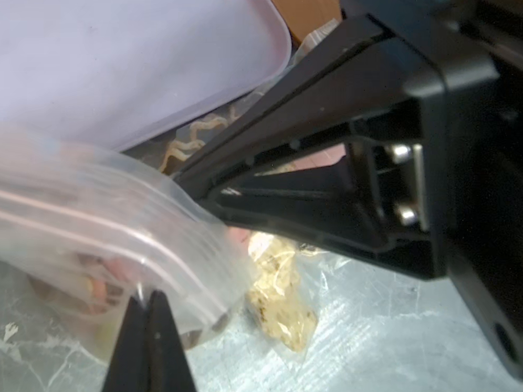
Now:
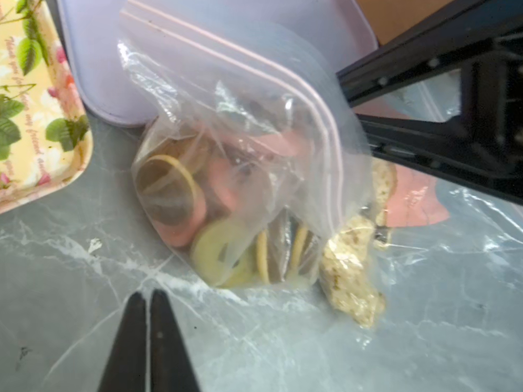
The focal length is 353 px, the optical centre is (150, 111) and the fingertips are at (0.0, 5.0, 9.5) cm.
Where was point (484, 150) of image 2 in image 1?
[368, 219]
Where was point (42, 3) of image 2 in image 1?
out of view
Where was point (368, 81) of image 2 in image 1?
[234, 164]
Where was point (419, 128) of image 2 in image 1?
[304, 186]
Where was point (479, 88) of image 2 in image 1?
[353, 150]
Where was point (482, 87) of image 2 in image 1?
[354, 151]
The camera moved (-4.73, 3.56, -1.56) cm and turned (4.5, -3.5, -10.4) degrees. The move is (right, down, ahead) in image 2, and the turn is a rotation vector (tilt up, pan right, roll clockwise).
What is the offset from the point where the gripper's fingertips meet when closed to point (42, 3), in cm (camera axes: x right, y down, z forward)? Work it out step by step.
Match in image 1: out of view, so can't triangulate
Depth by eye ≈ 22.1 cm
Right of the camera ≈ -6.8 cm
Down from the camera ≈ -6.3 cm
Offset = (right, down, depth) - fingertips = (-6.8, -6.3, 22.1) - (0.0, 5.0, 9.5) = (-6.8, -11.3, 12.6) cm
Between the fingers? no
